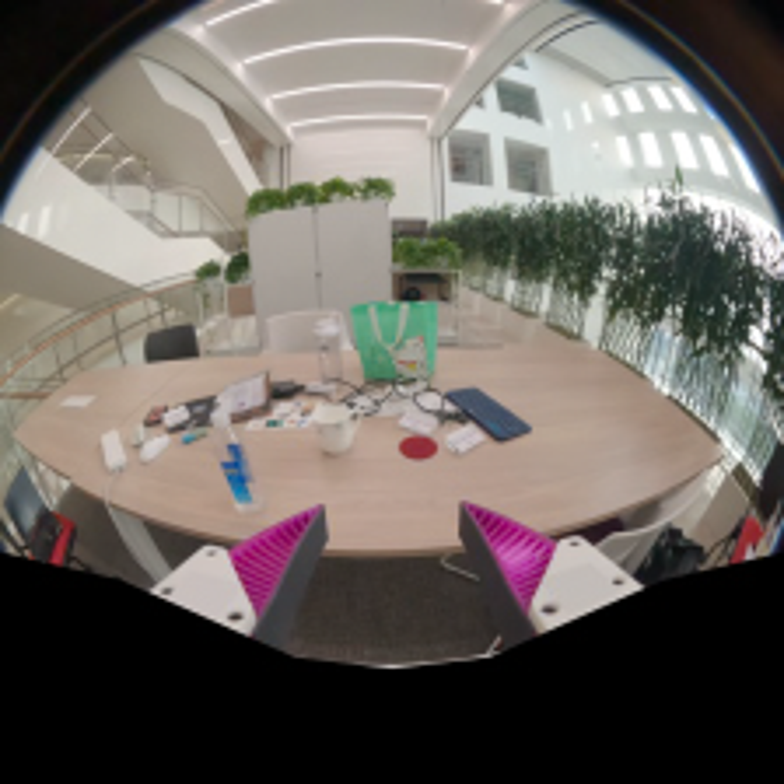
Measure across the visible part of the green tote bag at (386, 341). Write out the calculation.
Actual size ~ 26.8 cm
Edge pixels: (355, 341), (435, 341)
Size in pixels = 435 - 355 = 80 px
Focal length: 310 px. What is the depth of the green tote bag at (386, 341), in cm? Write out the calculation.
Depth = focal length * actual size / size in pixels = 310 * 26.8 / 80 = 103.8 cm
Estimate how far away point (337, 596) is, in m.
1.183
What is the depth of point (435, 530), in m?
0.492
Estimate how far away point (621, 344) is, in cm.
215.5
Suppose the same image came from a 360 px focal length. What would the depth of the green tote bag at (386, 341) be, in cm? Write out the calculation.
Depth = focal length * actual size / size in pixels = 360 * 26.8 / 80 = 120.6 cm
